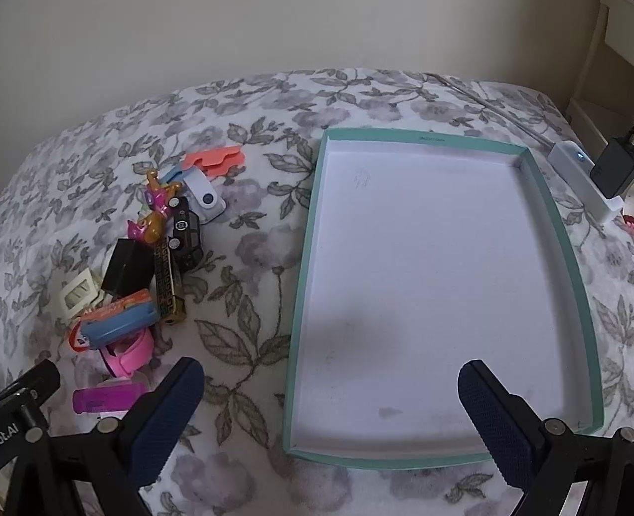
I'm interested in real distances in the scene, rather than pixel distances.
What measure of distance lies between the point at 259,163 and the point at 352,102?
6.39 inches

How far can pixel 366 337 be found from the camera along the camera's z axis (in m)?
0.21

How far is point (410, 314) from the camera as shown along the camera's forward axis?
216 mm

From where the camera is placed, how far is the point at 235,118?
1.259 feet

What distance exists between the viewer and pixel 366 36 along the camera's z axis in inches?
15.65

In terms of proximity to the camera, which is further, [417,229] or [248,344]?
[417,229]

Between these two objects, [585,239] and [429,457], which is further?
[585,239]

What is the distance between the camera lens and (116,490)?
4.0cm

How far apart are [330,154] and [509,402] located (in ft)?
0.95

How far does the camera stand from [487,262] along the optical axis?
0.23 metres

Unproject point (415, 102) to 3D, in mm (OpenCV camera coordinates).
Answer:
(133, -214, 366)

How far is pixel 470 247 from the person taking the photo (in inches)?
9.43

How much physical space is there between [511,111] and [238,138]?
1.295 ft

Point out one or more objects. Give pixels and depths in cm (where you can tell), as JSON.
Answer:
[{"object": "white power strip", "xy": [582, 178], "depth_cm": 24.7}, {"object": "black adapter", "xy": [620, 166]}]

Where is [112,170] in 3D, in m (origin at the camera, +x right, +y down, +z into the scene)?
(-0.308, -0.133, 0.374)

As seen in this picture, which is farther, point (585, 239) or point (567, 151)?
point (567, 151)

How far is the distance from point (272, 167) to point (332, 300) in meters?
0.17

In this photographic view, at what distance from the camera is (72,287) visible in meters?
0.23
